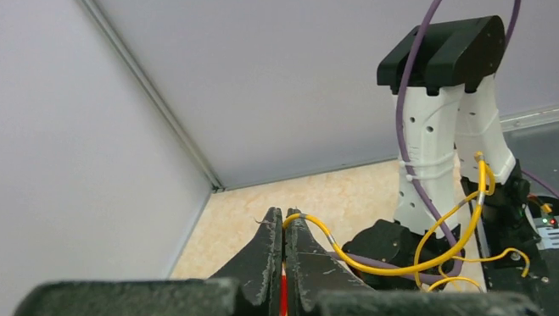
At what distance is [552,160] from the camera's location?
0.70m

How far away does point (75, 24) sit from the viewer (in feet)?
2.79

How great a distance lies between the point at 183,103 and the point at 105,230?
1.305ft

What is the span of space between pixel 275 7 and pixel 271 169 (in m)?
0.48

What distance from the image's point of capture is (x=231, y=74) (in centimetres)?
93.9

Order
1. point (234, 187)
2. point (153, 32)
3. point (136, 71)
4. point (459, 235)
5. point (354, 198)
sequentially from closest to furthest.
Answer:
point (459, 235) < point (354, 198) < point (153, 32) < point (136, 71) < point (234, 187)

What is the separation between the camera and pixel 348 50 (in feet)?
2.74

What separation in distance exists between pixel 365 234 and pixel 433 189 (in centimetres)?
9.3

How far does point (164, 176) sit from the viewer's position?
1.01 meters

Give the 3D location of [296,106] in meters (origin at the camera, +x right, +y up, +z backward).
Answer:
(0.044, 0.133, -0.955)

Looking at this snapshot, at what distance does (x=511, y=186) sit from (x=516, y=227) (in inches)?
4.27

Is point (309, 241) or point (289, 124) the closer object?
point (309, 241)

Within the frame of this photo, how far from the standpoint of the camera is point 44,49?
2.529 feet

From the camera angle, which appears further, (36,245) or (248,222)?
(248,222)

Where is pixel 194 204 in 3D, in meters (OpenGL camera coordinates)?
(-0.255, -0.141, -1.101)

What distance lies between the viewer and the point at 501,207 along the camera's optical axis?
57.7 centimetres

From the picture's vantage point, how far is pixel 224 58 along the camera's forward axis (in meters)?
0.92

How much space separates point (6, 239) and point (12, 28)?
0.41 metres

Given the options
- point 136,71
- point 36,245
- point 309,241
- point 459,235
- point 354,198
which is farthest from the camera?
point 136,71

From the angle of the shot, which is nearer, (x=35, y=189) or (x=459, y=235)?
(x=459, y=235)

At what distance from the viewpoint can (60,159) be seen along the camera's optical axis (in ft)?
2.47

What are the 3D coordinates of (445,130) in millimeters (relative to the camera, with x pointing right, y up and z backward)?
(180, 30, -395)

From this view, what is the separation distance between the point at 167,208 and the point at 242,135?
11.38 inches
